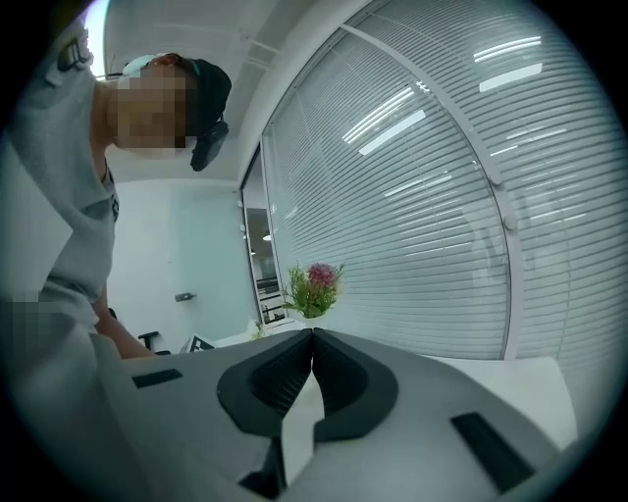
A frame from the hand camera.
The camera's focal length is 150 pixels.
The direct distance between the surface at column 263, row 162 and the surface at column 243, row 278 works out to 1.34m.
Out of the surface at column 392, row 127 and the surface at column 196, row 319, the one further from the camera is the surface at column 196, row 319.
The distance separating the surface at column 261, row 273 and the surface at column 392, row 127 is roughly 2.29m.
The surface at column 263, row 162 and the surface at column 409, row 195 differ in depth, and the closer of them is the surface at column 409, row 195.
